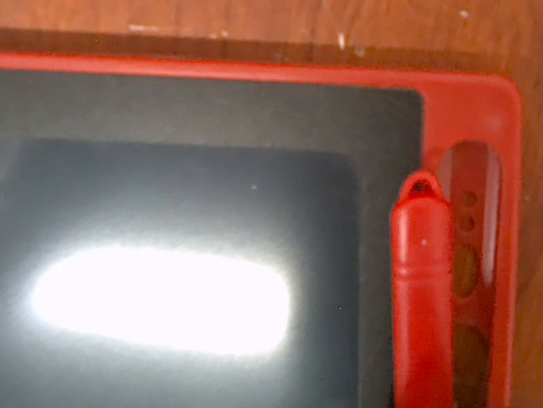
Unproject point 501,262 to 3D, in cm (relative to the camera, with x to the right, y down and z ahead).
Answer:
(3.6, 0.9, 8.7)

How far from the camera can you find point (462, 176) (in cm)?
8.5

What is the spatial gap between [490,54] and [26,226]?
0.253 ft

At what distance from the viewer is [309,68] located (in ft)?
0.283

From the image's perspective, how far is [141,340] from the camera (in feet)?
0.359

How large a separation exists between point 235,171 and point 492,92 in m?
0.042

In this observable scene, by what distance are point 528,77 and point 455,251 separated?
2.9 centimetres

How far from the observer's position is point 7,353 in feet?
0.381

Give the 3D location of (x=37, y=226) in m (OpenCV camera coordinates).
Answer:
(-0.034, 0.002, 0.107)

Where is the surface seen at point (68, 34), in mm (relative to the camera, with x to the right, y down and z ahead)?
(-28, -24, 97)

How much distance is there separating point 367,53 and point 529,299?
0.047 meters

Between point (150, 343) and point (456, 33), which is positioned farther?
point (150, 343)

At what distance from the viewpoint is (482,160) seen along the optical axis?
0.084 metres

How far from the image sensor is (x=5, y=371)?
0.117 meters

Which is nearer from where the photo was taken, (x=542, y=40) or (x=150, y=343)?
(x=542, y=40)

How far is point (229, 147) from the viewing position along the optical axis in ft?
0.310

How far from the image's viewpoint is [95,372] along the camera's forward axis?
0.372 ft

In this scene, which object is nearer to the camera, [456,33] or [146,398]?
[456,33]

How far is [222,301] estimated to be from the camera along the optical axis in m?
0.103

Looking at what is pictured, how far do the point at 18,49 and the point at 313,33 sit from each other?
4.4 cm

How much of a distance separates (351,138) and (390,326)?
31 mm
